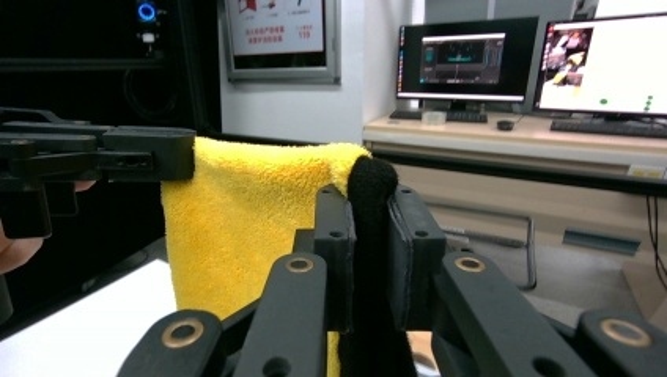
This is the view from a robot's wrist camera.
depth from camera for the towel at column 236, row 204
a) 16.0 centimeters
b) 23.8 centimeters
a)
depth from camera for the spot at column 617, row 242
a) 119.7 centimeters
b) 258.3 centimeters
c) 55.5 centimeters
a)
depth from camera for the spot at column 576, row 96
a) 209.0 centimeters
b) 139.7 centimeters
b)
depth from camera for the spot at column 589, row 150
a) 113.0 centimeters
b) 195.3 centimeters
a)
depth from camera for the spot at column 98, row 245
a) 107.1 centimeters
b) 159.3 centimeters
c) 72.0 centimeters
b)
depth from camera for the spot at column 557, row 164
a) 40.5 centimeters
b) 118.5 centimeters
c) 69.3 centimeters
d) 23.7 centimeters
b)
